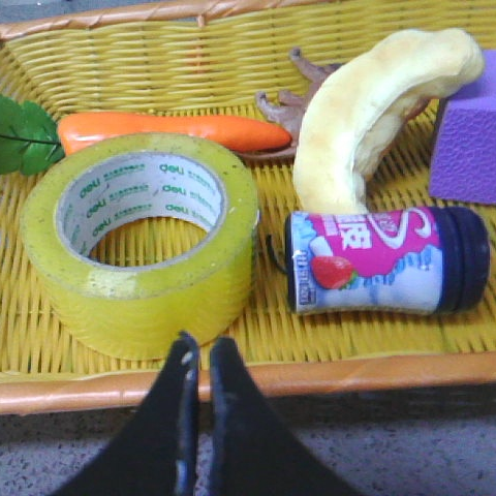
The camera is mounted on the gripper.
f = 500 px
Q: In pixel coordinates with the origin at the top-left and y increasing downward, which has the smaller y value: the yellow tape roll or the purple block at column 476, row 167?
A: The purple block
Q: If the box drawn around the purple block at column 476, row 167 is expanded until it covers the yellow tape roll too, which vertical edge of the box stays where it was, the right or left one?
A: Right
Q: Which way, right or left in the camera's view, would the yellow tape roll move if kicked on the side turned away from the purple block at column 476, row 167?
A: Right
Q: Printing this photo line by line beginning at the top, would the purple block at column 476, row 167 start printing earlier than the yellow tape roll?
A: Yes
